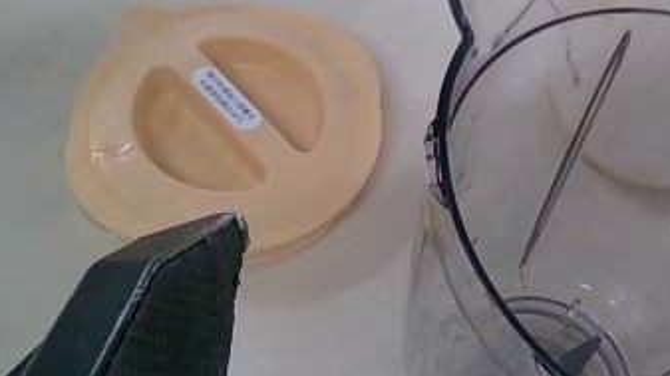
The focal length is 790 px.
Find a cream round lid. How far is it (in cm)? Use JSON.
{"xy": [233, 108], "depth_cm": 33.2}
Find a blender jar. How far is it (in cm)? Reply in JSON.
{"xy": [619, 373], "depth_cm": 32.2}
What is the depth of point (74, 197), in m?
0.322
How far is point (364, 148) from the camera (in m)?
0.342
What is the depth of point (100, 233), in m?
0.315
